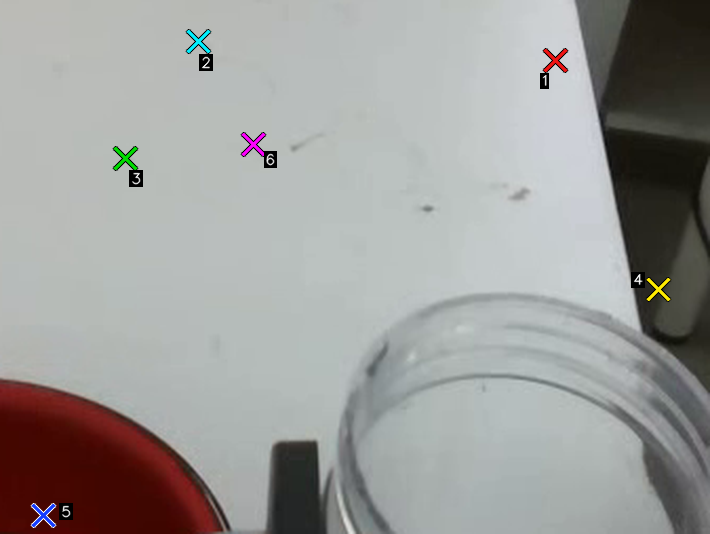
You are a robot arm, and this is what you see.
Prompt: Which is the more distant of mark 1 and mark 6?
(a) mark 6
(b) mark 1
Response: (b) mark 1

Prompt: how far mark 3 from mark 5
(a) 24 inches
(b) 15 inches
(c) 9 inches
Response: (c) 9 inches

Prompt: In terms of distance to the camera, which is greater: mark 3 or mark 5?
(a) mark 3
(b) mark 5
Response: (a) mark 3

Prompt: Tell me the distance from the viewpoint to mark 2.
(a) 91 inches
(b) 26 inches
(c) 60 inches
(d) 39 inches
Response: (b) 26 inches

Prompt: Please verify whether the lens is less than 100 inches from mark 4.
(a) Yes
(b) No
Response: (a) Yes

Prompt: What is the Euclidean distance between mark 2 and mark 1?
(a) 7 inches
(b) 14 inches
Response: (a) 7 inches

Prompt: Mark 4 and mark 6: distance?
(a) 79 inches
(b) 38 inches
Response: (b) 38 inches

